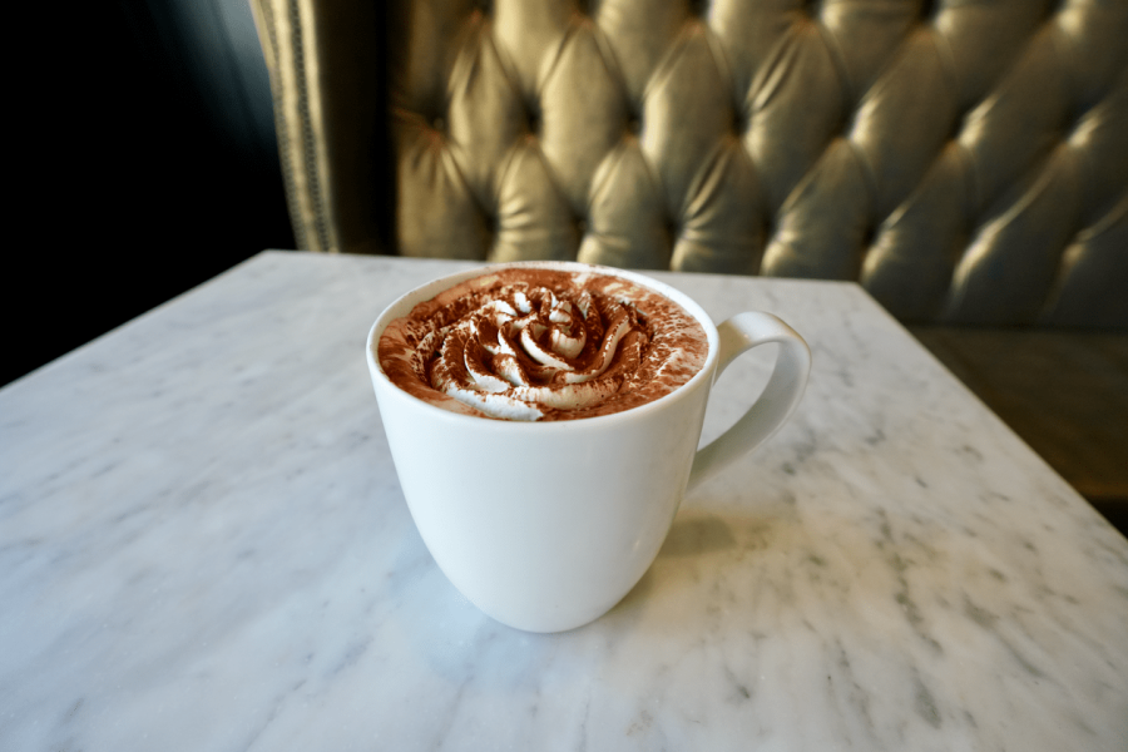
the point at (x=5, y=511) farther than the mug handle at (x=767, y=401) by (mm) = 33
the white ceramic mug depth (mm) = 153
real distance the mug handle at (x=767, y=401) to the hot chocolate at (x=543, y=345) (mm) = 67
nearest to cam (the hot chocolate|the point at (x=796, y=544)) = hot chocolate
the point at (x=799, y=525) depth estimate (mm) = 230
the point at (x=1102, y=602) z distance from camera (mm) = 204
